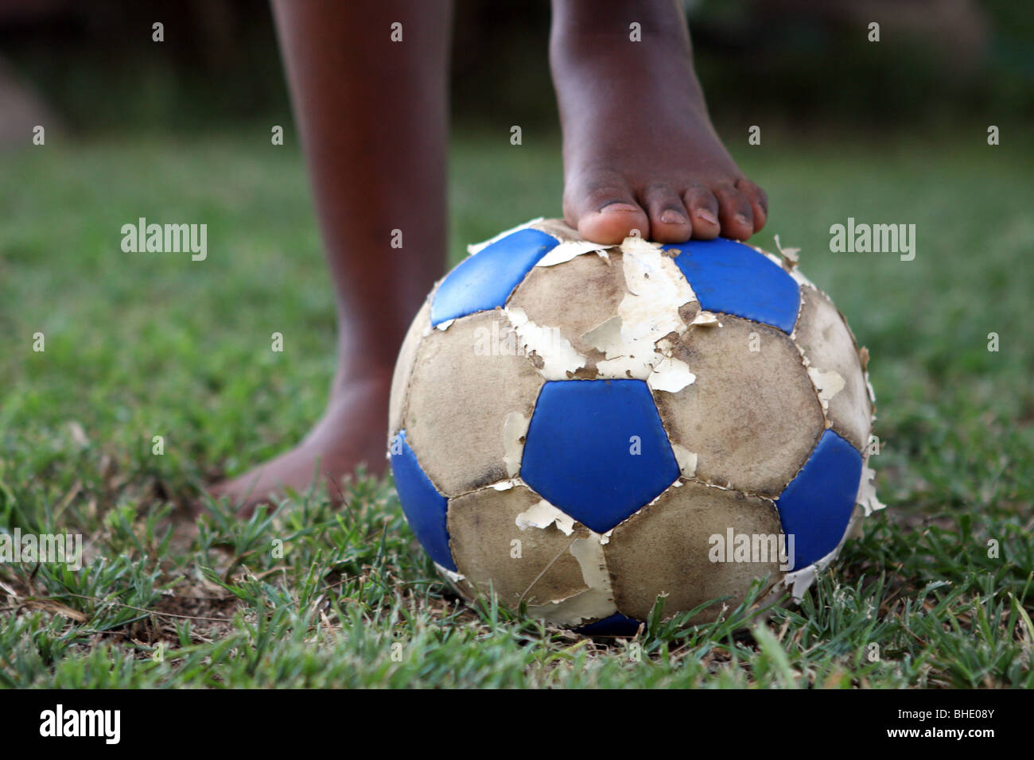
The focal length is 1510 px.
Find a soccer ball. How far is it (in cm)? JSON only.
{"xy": [629, 426], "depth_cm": 67.0}
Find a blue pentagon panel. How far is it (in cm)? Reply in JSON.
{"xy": [596, 450], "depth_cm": 67.1}
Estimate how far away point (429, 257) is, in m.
0.934
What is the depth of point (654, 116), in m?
0.781
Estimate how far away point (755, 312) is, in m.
0.700
